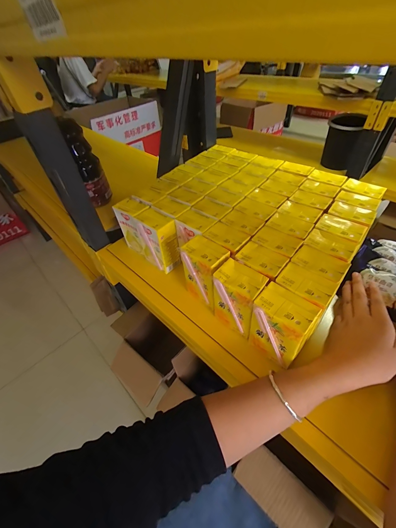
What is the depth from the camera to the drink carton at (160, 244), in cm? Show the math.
Edges: (150, 207), (167, 273)
Actual size across the view ~ 12.8 cm
Size in pixels = sqrt((167 - 150)**2 + (273 - 207)**2) = 68 px
Focal length ~ 230 px
Distance from the camera = focal length * actual size / size in pixels = 230 * 12.8 / 68 = 43.3 cm
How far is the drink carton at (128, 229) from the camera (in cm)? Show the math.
Edges: (123, 200), (144, 255)
Actual size across the view ~ 12.2 cm
Size in pixels = sqrt((144 - 123)**2 + (255 - 200)**2) = 59 px
Distance from the camera = focal length * actual size / size in pixels = 230 * 12.2 / 59 = 47.6 cm
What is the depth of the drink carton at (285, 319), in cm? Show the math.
Edges: (305, 299), (268, 355)
Actual size across the view ~ 8.6 cm
Size in pixels = sqrt((305 - 268)**2 + (355 - 299)**2) = 67 px
Distance from the camera = focal length * actual size / size in pixels = 230 * 8.6 / 67 = 29.5 cm
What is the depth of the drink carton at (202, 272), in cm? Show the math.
Edges: (216, 243), (198, 299)
Actual size across the view ~ 9.4 cm
Size in pixels = sqrt((216 - 198)**2 + (299 - 243)**2) = 59 px
Distance from the camera = focal length * actual size / size in pixels = 230 * 9.4 / 59 = 36.6 cm
